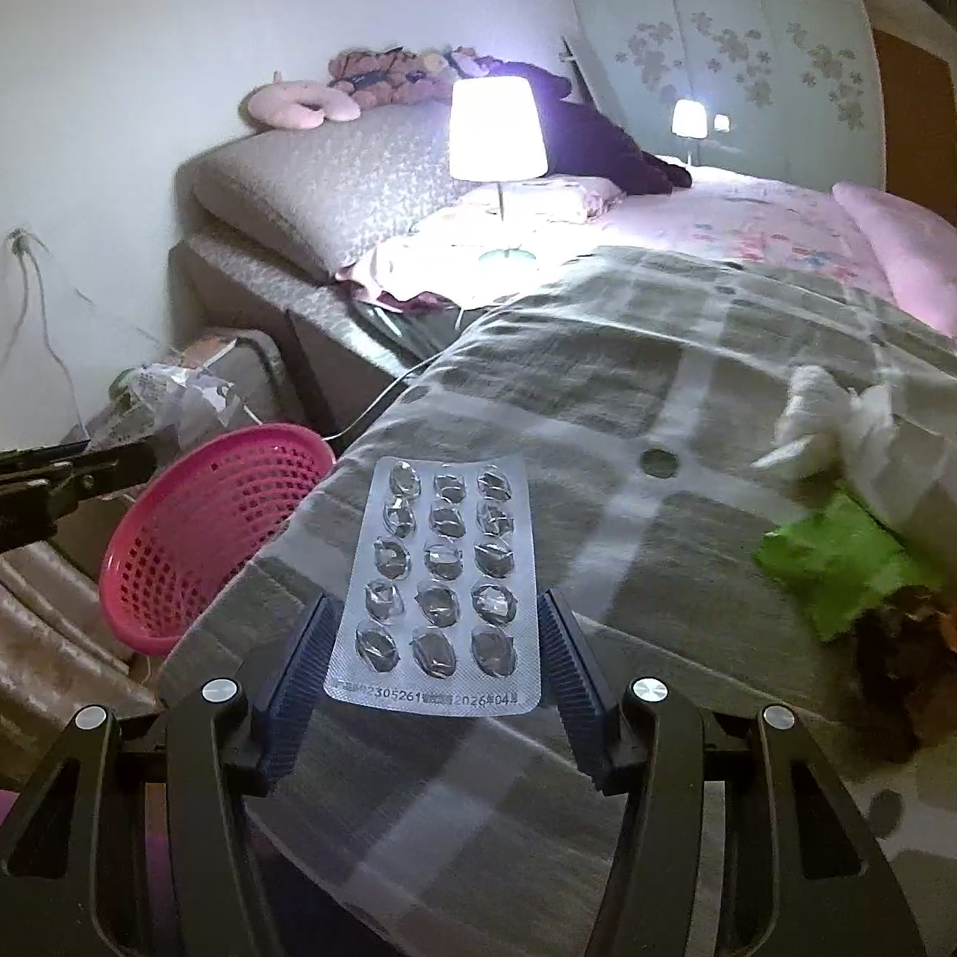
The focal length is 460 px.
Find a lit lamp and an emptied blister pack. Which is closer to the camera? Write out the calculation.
Lit lamp: pixel (499, 138), depth: about 56.6 cm
Emptied blister pack: pixel (440, 590), depth: about 12.9 cm
Comparison: 12.9 < 56.6
Answer: emptied blister pack
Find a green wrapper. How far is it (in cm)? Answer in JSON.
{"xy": [828, 560], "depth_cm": 10.7}
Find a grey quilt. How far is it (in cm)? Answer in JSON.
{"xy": [664, 388], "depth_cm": 19.8}
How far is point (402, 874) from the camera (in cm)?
9.0
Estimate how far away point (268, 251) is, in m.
0.902
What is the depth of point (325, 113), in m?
0.919
